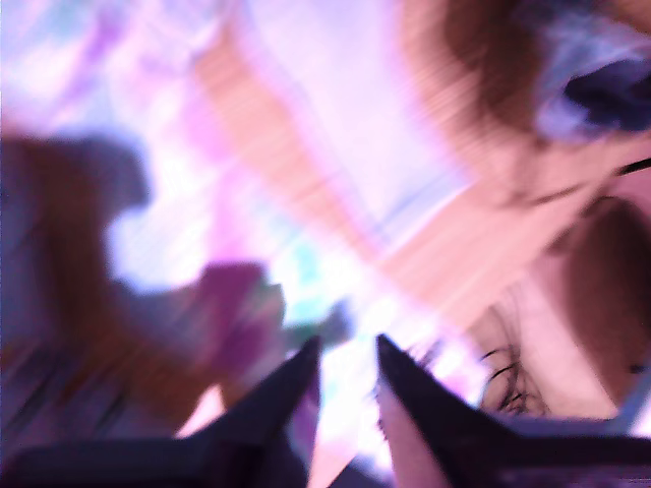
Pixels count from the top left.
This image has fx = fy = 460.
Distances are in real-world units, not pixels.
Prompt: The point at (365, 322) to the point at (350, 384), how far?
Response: 30mm

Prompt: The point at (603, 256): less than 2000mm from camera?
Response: yes

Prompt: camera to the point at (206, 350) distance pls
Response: 195mm

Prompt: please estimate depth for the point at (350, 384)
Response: 213mm

